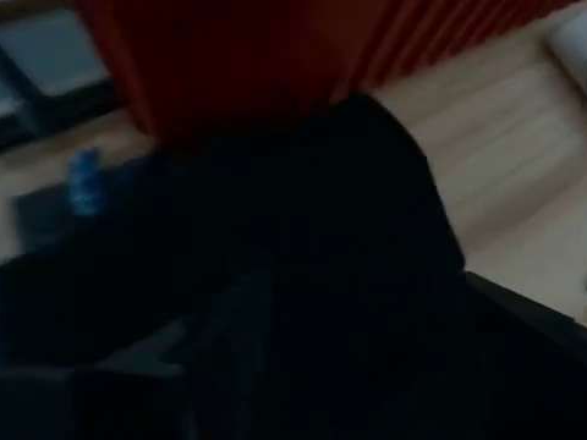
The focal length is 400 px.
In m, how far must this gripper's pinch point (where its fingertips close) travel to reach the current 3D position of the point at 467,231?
0.323

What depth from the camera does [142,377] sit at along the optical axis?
2.21 inches

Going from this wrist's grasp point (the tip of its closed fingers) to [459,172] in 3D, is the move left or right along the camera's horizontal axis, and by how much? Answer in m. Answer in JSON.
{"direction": "right", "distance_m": 0.156}

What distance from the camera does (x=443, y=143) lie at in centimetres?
41.2

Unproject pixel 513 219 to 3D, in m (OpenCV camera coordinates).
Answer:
(0.235, -0.001, 0.402)

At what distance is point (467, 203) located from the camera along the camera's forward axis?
1.306 ft

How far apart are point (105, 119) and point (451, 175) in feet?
1.099

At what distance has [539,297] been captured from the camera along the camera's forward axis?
383mm

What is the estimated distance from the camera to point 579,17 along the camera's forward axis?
18.97 inches

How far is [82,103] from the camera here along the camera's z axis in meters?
0.348

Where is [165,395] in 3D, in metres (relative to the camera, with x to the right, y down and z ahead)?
(-0.017, 0.024, 0.056)

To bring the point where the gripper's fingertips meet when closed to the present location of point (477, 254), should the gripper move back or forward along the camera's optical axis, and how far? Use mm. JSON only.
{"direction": "forward", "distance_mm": 277}

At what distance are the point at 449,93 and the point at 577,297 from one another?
26.1 centimetres

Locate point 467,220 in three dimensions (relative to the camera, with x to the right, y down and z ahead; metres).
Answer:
(0.180, 0.001, 0.393)

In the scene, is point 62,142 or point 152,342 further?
point 62,142

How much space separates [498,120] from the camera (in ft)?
1.417

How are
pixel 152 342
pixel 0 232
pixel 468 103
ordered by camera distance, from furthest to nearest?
pixel 468 103
pixel 0 232
pixel 152 342

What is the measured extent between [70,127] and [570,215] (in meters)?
0.508

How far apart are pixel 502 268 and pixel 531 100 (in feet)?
0.705

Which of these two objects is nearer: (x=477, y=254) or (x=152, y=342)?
(x=152, y=342)

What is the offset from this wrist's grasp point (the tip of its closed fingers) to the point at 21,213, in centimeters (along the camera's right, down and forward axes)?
(-22.9, -2.5, 21.6)

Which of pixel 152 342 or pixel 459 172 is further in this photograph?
pixel 459 172

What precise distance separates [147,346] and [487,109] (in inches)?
18.28

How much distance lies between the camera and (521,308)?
0.078 meters

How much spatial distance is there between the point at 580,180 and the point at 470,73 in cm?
17.9

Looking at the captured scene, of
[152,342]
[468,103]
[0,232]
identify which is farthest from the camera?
[468,103]

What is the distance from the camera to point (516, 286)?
0.382m
